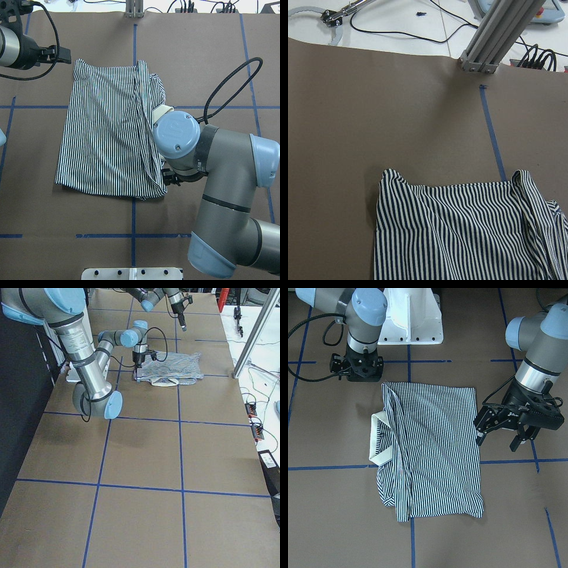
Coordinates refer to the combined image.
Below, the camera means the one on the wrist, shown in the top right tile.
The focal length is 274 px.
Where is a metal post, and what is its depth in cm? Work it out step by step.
Position in the image: (489, 41)
Edge pixels: (482, 19), (514, 42)
Span in pixels = sqrt((514 - 482)^2 + (42 - 19)^2) = 39 px
Real span: about 6.6 cm
Depth = focal length * real span / span in pixels = 274 * 6.6 / 39 = 46.4 cm
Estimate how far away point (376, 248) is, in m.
0.34
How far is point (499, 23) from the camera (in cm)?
42.3
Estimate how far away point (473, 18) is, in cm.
77.6
